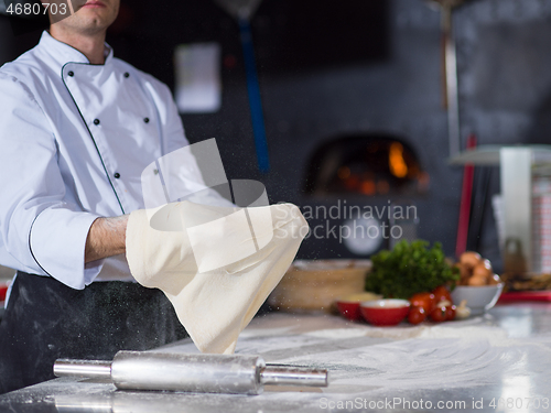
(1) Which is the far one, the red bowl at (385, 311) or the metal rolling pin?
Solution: The red bowl
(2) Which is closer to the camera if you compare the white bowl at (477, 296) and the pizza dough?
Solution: The pizza dough
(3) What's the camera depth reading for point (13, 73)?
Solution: 1.83 meters
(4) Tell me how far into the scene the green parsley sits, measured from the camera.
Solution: 2.24 meters
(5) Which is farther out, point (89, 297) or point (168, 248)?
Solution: Point (89, 297)
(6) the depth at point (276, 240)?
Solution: 1.67 meters
